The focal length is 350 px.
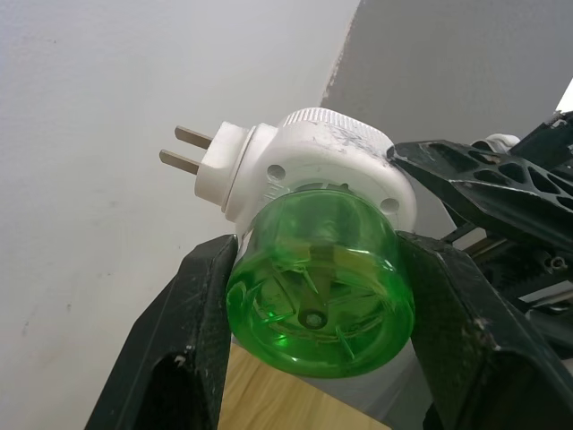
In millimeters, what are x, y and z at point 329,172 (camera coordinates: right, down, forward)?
(12, -12, 100)

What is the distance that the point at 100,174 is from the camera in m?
0.262

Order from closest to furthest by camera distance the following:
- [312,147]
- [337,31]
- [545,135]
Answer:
[312,147] → [545,135] → [337,31]

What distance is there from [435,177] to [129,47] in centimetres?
23.3

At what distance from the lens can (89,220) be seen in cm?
26.8

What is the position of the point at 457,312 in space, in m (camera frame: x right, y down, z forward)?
(0.031, 0.018, 0.064)

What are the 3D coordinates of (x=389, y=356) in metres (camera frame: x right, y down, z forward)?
(0.024, 0.033, 0.082)

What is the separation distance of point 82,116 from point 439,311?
0.808ft

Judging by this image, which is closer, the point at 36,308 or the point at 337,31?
the point at 36,308

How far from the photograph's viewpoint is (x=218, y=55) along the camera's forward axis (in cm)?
32.5

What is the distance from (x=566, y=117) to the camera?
0.131 meters

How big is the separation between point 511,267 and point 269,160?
3.38 inches

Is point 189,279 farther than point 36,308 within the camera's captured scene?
No

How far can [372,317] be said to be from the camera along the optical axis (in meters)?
0.080

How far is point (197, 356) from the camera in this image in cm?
6.0

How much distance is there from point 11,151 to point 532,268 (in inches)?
10.12

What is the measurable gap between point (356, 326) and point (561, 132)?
116 mm

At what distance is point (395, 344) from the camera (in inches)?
3.15

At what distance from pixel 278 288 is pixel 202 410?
1.12 inches

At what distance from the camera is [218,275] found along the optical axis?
0.258 feet

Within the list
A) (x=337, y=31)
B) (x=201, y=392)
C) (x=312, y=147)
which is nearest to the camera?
(x=201, y=392)

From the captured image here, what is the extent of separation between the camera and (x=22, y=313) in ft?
0.800

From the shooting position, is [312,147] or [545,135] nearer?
[312,147]
